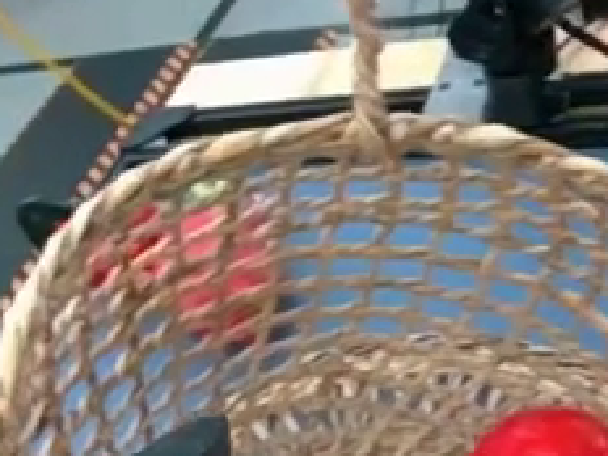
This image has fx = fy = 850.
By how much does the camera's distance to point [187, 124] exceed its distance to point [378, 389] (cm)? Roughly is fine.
34 cm more distance.
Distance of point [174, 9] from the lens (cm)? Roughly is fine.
I'd estimate 342 cm.
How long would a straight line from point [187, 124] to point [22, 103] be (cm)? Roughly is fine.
Just about 257 cm.
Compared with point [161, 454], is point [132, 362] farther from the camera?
yes
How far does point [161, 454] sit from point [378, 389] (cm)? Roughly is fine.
About 41 cm apart.
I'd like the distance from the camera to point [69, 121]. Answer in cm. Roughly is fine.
298 cm or so.
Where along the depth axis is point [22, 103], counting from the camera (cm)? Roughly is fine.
The camera is 321 cm from point [22, 103].
